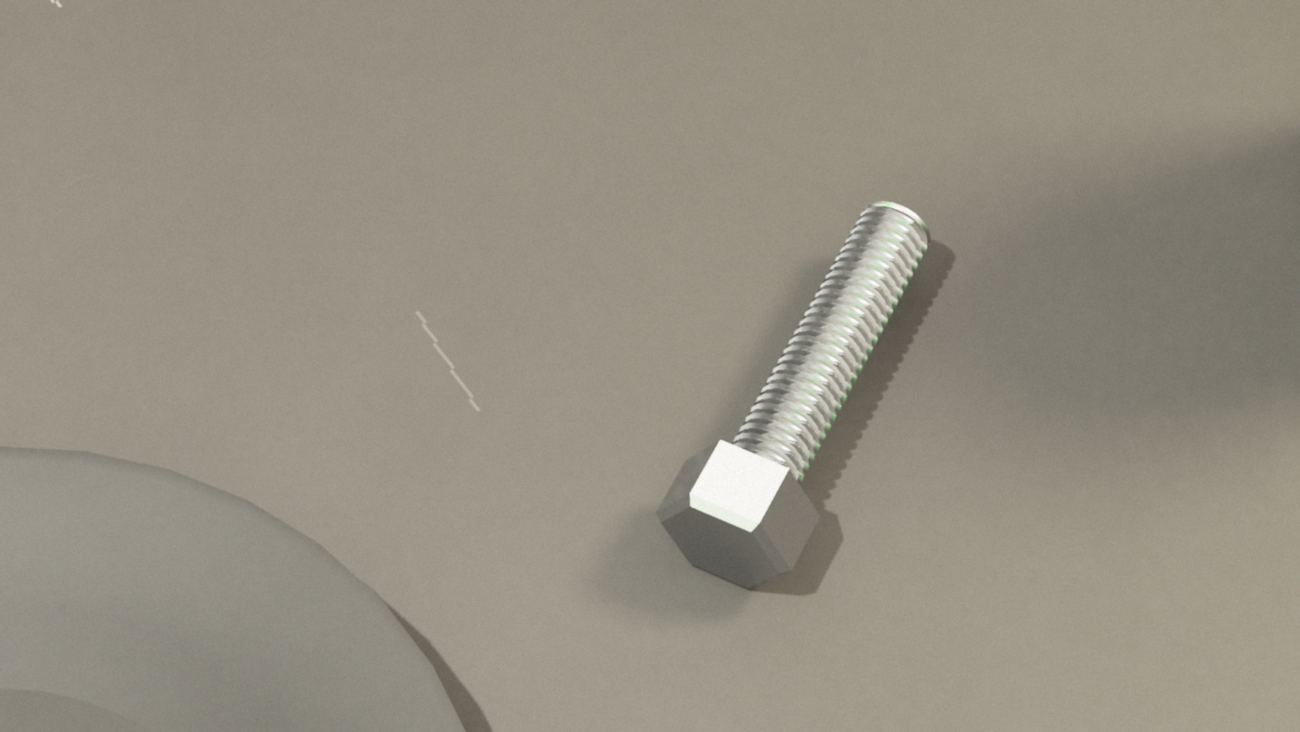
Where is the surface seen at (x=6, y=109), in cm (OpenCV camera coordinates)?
(-14.2, -5.7, 56.8)

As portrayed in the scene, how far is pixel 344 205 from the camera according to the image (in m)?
0.55

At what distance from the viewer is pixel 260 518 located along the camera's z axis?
484 millimetres

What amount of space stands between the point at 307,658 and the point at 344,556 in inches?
1.36

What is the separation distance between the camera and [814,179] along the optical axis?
55.6 cm

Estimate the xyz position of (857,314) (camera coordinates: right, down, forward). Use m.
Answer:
(0.041, -0.010, 0.514)

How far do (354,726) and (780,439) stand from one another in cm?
9.9

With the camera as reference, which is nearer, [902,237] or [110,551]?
[110,551]

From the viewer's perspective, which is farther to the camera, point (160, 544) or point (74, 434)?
point (74, 434)

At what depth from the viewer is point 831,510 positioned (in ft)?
1.67

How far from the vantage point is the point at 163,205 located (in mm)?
553

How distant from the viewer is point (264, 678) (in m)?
0.48

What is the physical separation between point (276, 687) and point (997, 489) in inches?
5.82

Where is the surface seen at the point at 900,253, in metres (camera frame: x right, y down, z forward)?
(0.051, -0.023, 0.522)

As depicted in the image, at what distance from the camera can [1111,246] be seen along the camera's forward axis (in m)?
0.55

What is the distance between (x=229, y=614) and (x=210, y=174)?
11.8 cm

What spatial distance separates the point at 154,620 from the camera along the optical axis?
1.588 feet

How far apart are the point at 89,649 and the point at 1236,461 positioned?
0.23 metres

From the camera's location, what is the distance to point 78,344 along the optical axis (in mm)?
533

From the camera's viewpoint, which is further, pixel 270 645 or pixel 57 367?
pixel 57 367

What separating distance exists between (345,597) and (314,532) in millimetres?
36
